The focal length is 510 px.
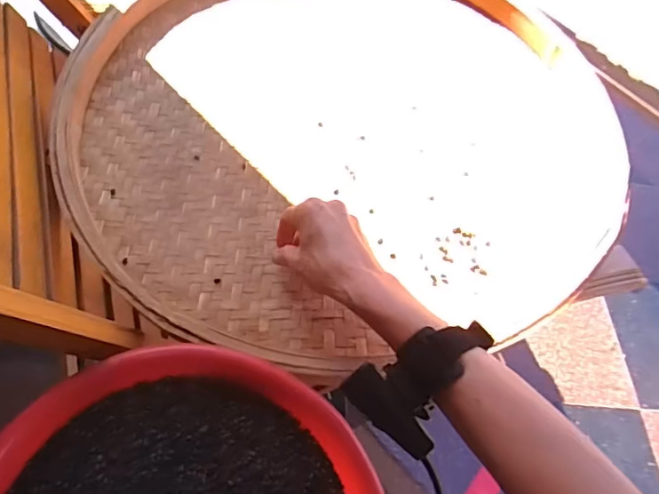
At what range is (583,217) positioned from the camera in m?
0.521

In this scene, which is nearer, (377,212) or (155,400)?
(155,400)

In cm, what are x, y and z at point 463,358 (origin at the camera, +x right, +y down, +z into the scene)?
(8.2, 6.9, 32.9)

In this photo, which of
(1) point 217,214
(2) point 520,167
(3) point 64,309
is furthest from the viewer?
(2) point 520,167

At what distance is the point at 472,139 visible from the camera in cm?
59.3

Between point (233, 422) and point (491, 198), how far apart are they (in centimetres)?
34.2

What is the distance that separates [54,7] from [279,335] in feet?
1.548

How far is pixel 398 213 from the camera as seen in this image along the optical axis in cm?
52.9

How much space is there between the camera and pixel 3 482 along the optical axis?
1.138ft

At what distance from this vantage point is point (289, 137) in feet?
1.850

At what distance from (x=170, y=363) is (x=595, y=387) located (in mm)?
1017

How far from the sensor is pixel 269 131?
563 millimetres

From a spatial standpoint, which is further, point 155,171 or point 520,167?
point 520,167

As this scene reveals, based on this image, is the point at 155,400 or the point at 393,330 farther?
the point at 155,400

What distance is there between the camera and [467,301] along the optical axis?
19.00 inches

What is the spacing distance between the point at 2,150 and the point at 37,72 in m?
0.165

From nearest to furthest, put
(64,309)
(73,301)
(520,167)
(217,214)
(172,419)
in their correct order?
1. (64,309)
2. (172,419)
3. (73,301)
4. (217,214)
5. (520,167)

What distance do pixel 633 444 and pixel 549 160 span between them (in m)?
0.796

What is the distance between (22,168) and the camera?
17.47 inches

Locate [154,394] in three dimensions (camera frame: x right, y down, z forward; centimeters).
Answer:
(-13.7, 11.4, 39.6)

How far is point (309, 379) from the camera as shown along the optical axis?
0.408 m

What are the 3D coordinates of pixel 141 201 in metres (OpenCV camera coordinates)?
(-0.187, -0.046, 0.495)

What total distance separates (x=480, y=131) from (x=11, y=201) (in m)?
0.485
